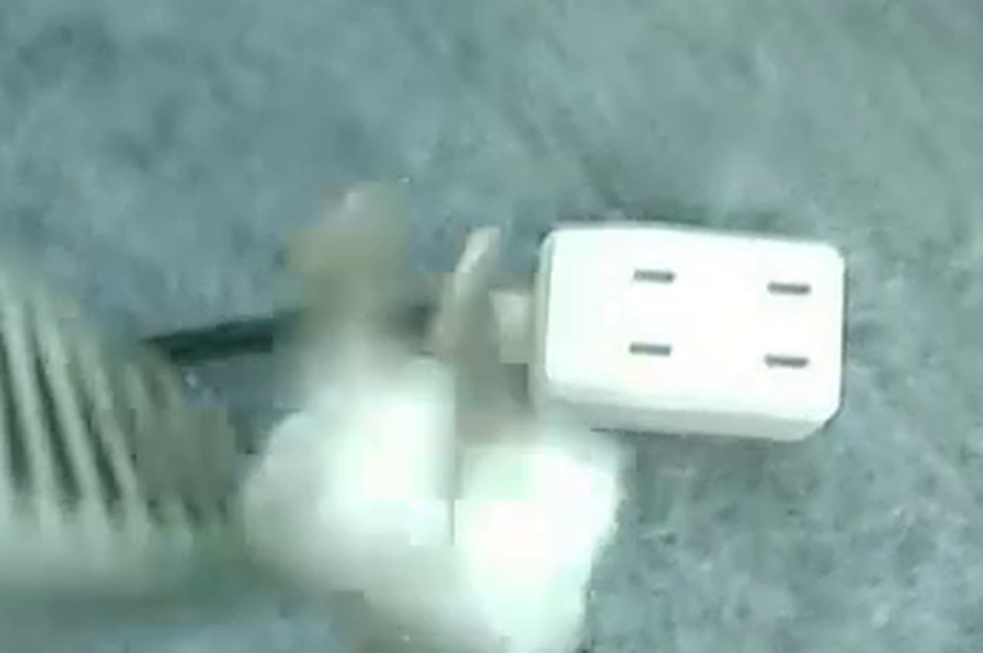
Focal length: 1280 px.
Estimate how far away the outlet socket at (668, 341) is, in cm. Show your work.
Actual size ~ 3.2 cm
Endpoints: (662, 433), (677, 229)
Size in pixels = sqrt((677 - 662)**2 + (433 - 229)**2) = 205 px
Distance = focal length * actual size / size in pixels = 1280 * 3.2 / 205 = 20.0 cm
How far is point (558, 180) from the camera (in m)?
0.218
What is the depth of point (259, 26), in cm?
21.7
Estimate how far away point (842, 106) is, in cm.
23.0
